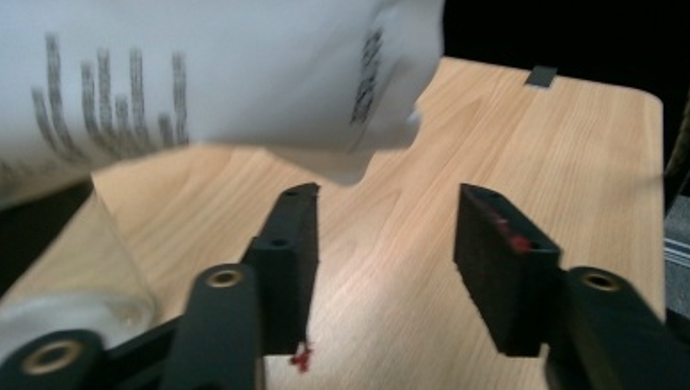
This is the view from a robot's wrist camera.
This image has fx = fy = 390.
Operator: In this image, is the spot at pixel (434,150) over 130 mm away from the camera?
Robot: Yes
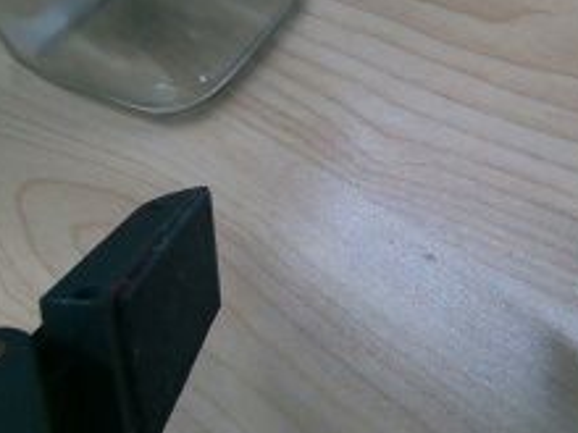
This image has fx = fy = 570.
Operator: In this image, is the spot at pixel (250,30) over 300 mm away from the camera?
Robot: No
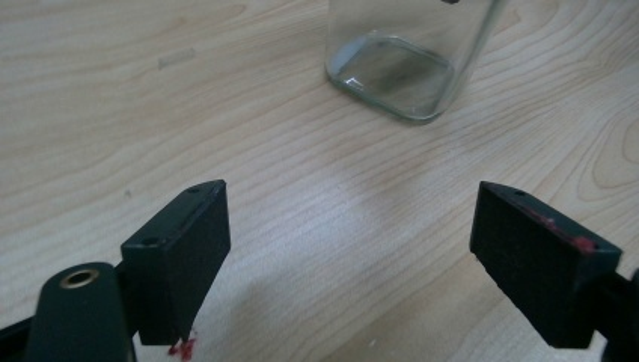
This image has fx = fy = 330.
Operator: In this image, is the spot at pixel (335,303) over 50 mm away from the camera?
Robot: Yes
